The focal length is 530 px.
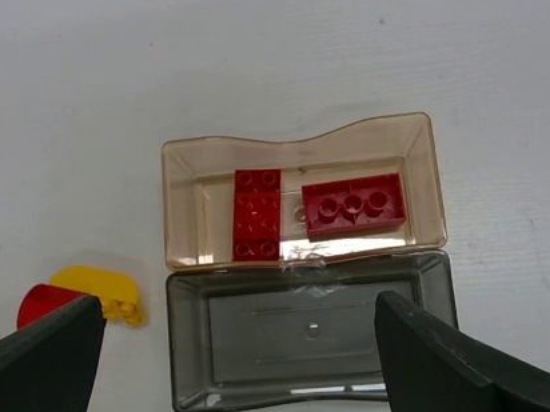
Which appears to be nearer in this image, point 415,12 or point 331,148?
point 331,148

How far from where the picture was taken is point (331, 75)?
391 mm

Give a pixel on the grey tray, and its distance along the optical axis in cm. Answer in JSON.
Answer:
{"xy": [227, 367], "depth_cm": 34.8}

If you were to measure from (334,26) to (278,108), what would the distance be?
0.249ft

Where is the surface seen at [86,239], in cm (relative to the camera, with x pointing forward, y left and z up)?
(37.7, 13.7, -2.4)

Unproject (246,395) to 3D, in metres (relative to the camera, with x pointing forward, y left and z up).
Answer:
(0.343, 0.019, -0.126)

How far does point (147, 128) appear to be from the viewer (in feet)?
1.291

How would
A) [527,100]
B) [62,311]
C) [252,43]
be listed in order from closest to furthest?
[62,311], [527,100], [252,43]

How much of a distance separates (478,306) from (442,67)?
16.9cm

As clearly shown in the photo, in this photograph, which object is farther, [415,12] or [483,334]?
[415,12]

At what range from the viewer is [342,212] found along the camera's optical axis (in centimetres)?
34.8

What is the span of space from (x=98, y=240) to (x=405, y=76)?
25.0 centimetres

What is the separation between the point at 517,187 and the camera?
361mm

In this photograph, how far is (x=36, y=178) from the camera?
392mm

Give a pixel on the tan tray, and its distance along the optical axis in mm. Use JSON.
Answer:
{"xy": [423, 167], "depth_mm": 319}

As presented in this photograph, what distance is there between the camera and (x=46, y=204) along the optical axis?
0.386 m

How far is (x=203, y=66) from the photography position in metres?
0.401

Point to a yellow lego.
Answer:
(100, 291)

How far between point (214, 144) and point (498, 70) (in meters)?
0.211

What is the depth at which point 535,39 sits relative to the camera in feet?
1.260
